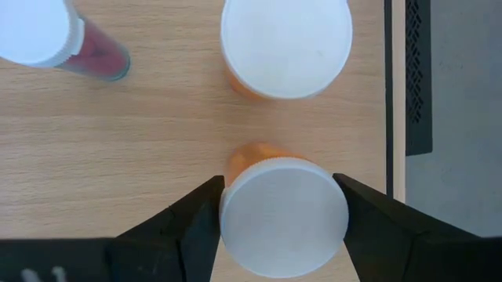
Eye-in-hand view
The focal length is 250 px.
what in-plane offset gets the end effector aligned with the red-filled bottle at pixel (60, 39) in the wrist cam view
(in cm) Answer: 7.1 left, then 5.8 up
How far are the pincers' tips from the white cap at pixel (284, 218), in cm? Answer: 3.0
